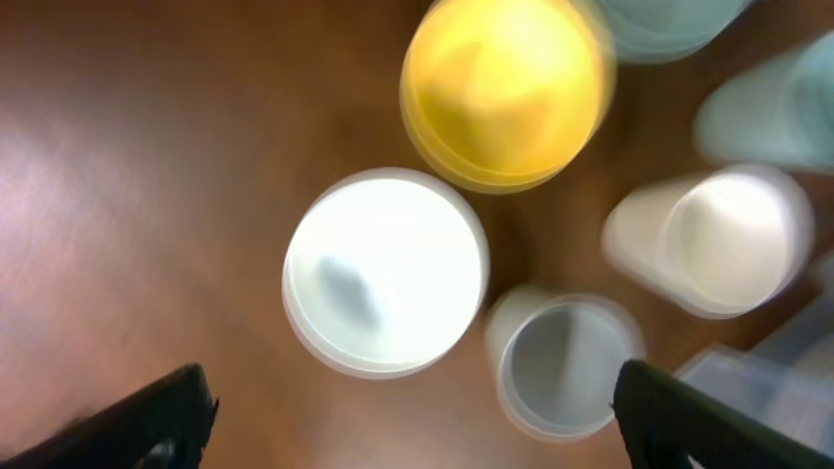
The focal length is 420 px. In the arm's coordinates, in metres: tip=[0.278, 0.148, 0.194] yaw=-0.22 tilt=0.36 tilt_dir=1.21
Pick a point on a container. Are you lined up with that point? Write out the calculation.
Container: at (386, 265)
Where the gripper would land: (401, 255)
Gap right in the image ≈ -0.011 m
Gap up in the image ≈ -0.007 m
Image right, in the arm's axes = (cos(yaw), sin(yaw)) = (cos(-0.22), sin(-0.22)) = (0.976, -0.218)
Image up, in the arm's axes = (-sin(yaw), cos(yaw)) = (0.218, 0.976)
Move = gap right × image right + gap up × image up = -0.011 × (0.976, -0.218) + (-0.007) × (0.218, 0.976) = (-0.012, -0.004) m
Goal = tip + move = (0.278, 0.148) + (-0.012, -0.004) = (0.266, 0.144) m
Distance to move = √((-0.012)² + (-0.004)²) = 0.013 m
Lined up (within 0.02 m)? 0.013 < 0.02, so yes
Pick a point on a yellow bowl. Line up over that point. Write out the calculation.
Yellow bowl: at (508, 80)
Where the gripper would land: (401, 255)
Gap right in the image ≈ 0.073 m
Gap up in the image ≈ 0.121 m
Image right, in the arm's axes = (cos(yaw), sin(yaw)) = (cos(-0.22), sin(-0.22)) = (0.976, -0.218)
Image up, in the arm's axes = (-sin(yaw), cos(yaw)) = (0.218, 0.976)
Move = gap right × image right + gap up × image up = 0.073 × (0.976, -0.218) + 0.121 × (0.218, 0.976) = (0.098, 0.102) m
Goal = tip + move = (0.278, 0.148) + (0.098, 0.102) = (0.376, 0.250) m
Distance to move = √(0.098² + 0.102²) = 0.141 m
Already lined up (within 0.02 m)? 0.141 ≥ 0.02, so no
